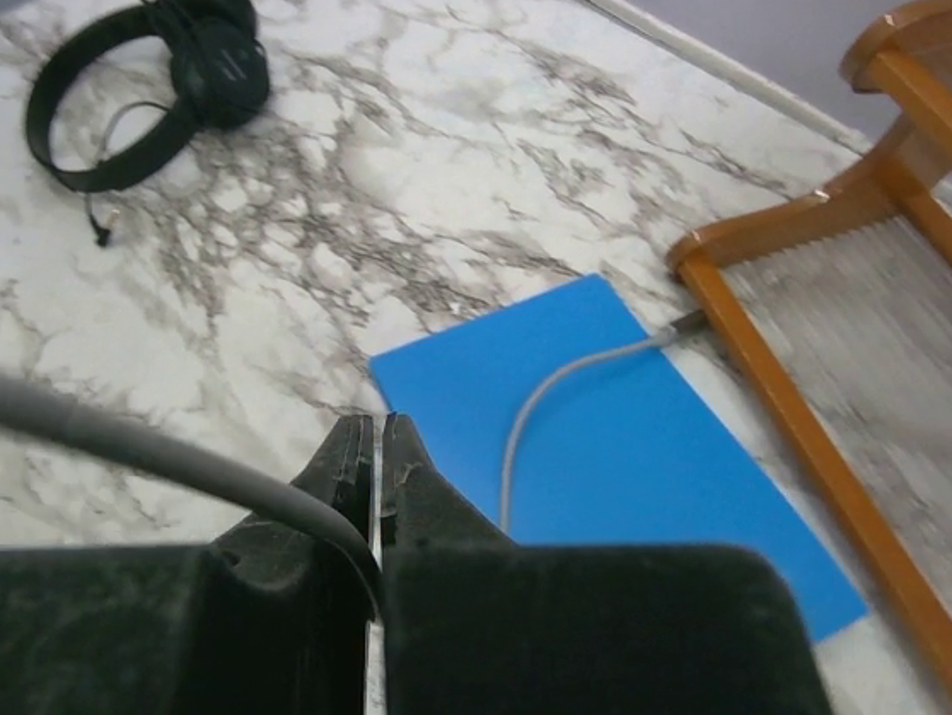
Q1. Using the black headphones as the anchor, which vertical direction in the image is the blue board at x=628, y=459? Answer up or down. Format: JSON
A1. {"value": "down"}

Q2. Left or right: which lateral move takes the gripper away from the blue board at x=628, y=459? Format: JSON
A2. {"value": "left"}

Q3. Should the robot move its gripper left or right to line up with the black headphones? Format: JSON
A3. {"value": "left"}

